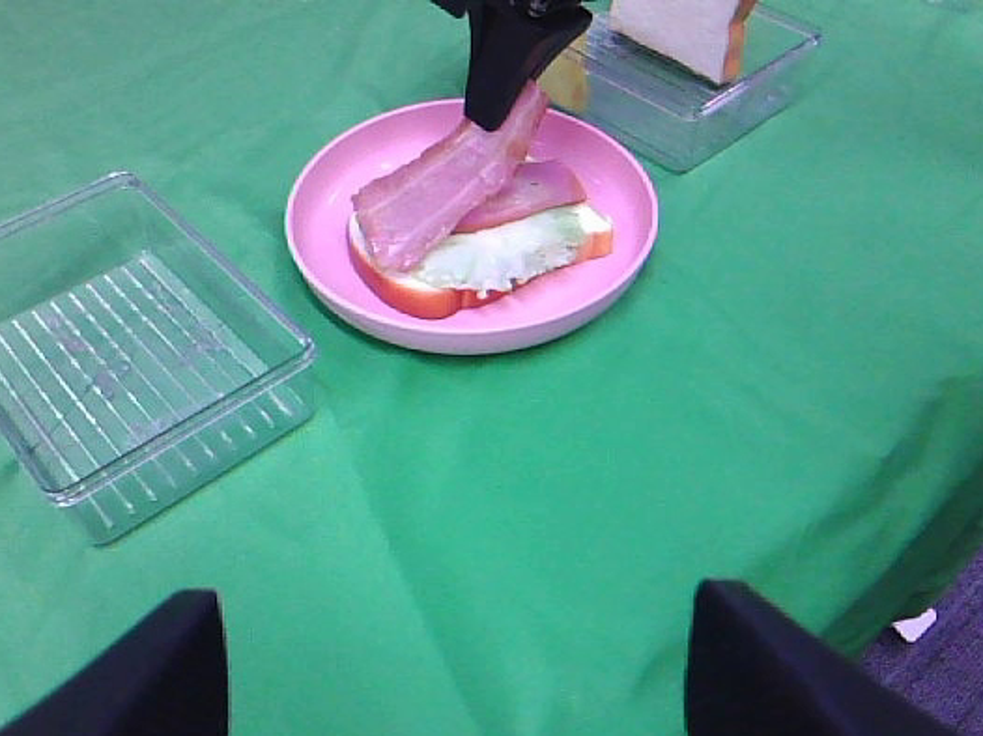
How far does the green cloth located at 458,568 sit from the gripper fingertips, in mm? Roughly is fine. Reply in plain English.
My estimate: 288 millimetres.
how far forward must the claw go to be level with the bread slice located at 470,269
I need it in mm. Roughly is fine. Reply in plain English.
Close to 389 millimetres.
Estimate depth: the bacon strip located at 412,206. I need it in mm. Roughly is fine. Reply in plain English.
Estimated at 516 millimetres.
